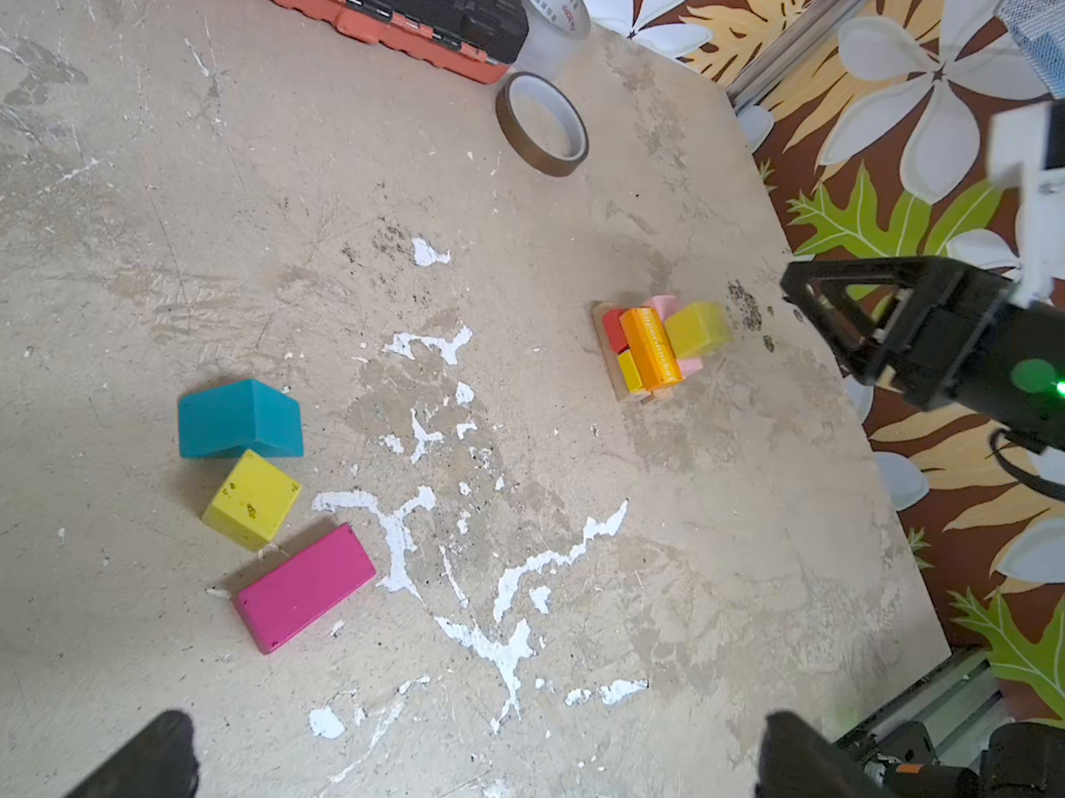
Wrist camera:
Vertical direction in the photo, the teal block near (244, 416) to the magenta block near (312, 583): down.
In terms of distance from the viewer, the magenta block near (312, 583) is, compared with the red block near (613, 316), closer.
the on-screen vertical direction for getting the red block near (613, 316) to the yellow-green cube near (255, 498) is down
Along the camera's depth axis, the teal block near (244, 416) relative to the red block near (613, 316) is closer.
To place the red block near (613, 316) at the magenta block near (312, 583), the robot would have to move it horizontally to the left in the image.
compared to the red block near (613, 316), the teal block near (244, 416) is more to the left in this shot.
If the robot picked up the red block near (613, 316), it would carry it to the yellow-green cube near (255, 498) by moving it to the left in the frame.
The depth of the yellow-green cube near (255, 498) relative to the red block near (613, 316), from the camera's perspective: closer.
